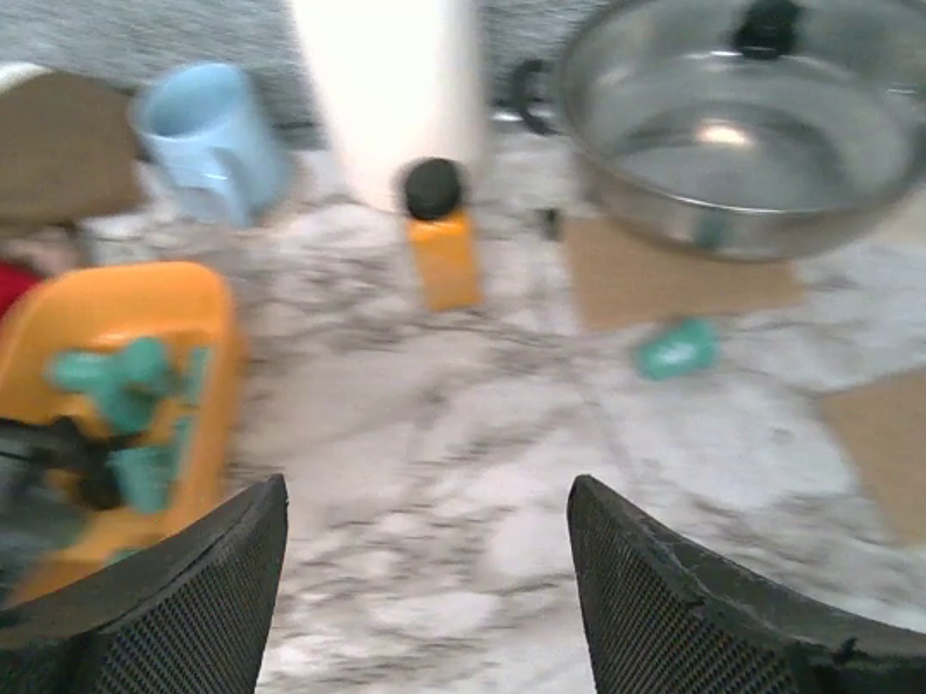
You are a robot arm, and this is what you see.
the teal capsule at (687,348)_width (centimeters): 3
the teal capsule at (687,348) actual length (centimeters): 5
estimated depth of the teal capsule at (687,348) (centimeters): 42
